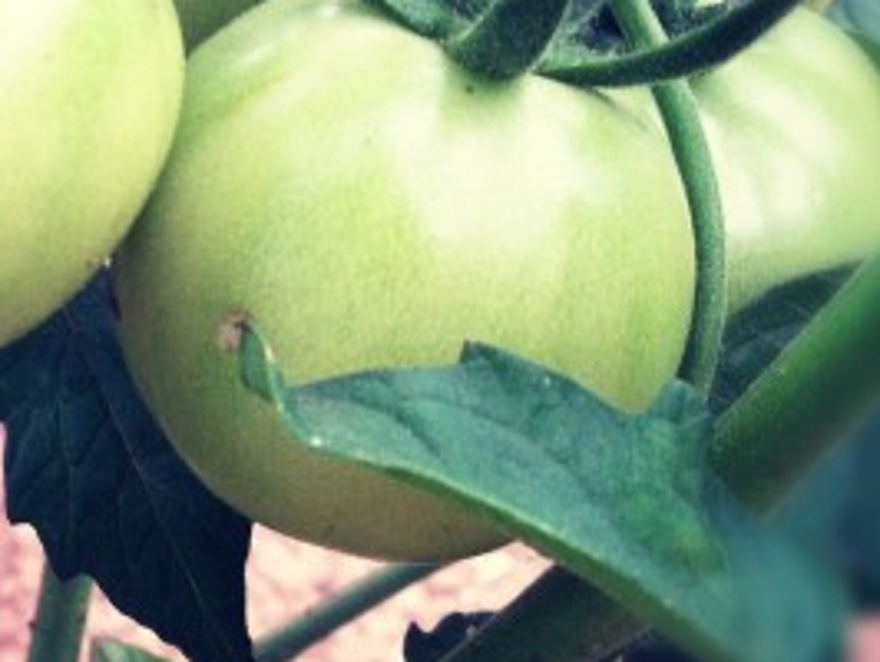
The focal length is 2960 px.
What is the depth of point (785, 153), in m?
0.356
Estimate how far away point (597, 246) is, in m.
0.316
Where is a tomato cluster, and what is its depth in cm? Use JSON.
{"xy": [61, 97], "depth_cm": 29.0}
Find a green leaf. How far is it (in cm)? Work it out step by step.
Position in the image: (593, 504)
Edge pixels: (249, 332), (838, 650)
Apparent span = √((838 − 249)² + (650 − 332)²) = 669 px
Real span ≈ 6.3 cm
Depth = focal length × real span ÷ apparent span = 2960 × 6.3 ÷ 669 = 27.9 cm
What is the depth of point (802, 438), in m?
0.282
